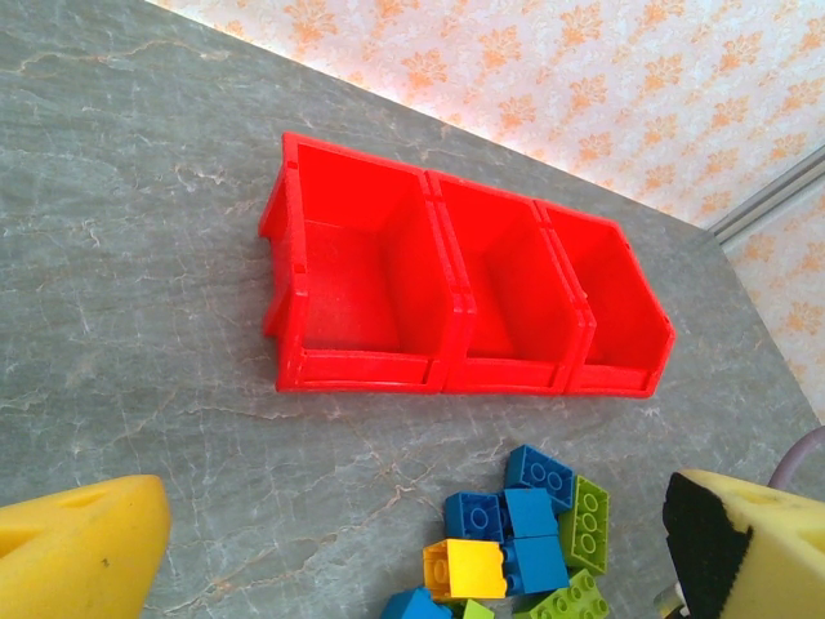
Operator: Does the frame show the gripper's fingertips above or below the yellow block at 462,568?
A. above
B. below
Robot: A
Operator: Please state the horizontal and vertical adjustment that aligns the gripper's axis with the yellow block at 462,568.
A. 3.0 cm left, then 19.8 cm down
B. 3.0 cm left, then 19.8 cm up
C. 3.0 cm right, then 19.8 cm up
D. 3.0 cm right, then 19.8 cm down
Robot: D
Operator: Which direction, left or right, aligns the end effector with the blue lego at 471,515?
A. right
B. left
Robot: A
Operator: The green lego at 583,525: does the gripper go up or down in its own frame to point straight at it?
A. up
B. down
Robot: B
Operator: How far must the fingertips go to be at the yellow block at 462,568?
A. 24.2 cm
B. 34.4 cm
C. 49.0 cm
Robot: A
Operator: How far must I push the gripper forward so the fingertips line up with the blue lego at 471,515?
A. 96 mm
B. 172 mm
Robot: B
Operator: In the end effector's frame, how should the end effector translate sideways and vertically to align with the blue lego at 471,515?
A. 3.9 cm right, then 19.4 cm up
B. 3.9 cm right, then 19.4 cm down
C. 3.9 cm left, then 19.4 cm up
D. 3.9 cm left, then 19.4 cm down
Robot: B
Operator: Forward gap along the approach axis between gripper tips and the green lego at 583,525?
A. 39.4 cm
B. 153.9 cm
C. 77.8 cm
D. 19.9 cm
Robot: D
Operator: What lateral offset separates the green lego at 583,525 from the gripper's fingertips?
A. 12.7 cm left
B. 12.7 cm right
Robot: B
